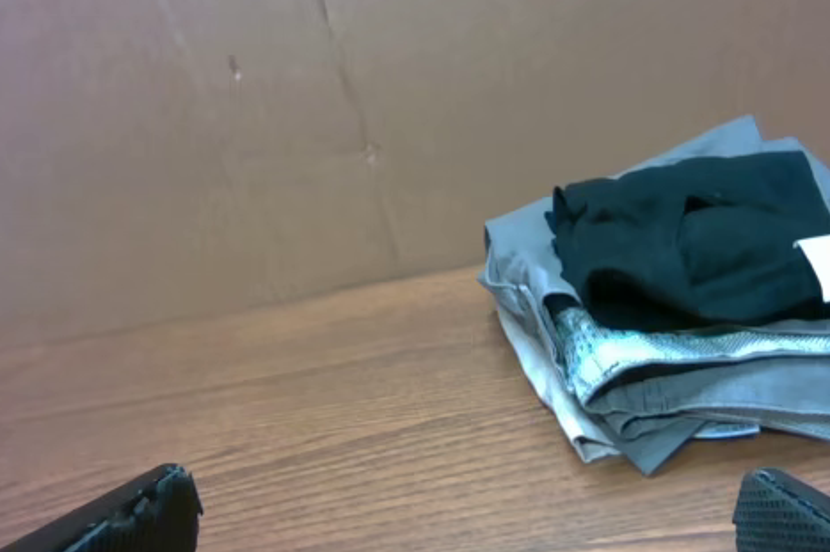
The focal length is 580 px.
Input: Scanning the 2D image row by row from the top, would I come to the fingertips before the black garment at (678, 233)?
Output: no
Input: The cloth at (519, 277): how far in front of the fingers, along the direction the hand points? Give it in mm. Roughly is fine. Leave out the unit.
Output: 276
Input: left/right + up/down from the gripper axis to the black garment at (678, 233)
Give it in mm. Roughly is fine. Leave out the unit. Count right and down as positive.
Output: (+125, +42)
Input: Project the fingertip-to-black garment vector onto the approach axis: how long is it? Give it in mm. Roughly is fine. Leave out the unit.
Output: 255
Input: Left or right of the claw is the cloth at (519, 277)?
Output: right
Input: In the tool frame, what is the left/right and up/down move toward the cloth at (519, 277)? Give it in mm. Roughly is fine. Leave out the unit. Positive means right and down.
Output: (+34, +81)
